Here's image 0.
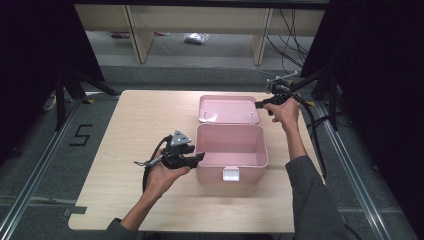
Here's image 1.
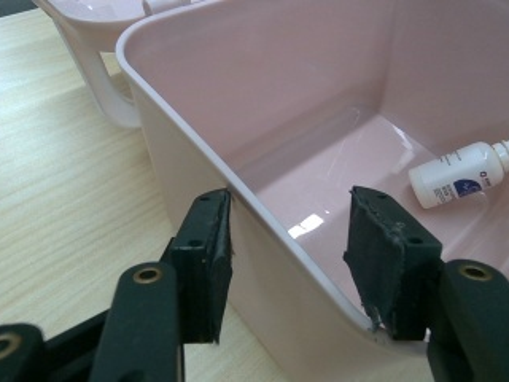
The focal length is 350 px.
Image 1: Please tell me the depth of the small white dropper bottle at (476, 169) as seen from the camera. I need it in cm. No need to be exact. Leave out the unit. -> 22
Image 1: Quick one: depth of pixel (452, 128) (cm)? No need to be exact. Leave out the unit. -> 26
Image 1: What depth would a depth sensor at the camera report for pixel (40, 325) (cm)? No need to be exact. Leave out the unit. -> 19
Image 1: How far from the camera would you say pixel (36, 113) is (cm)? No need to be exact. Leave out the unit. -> 28
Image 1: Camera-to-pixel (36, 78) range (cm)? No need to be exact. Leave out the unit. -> 31
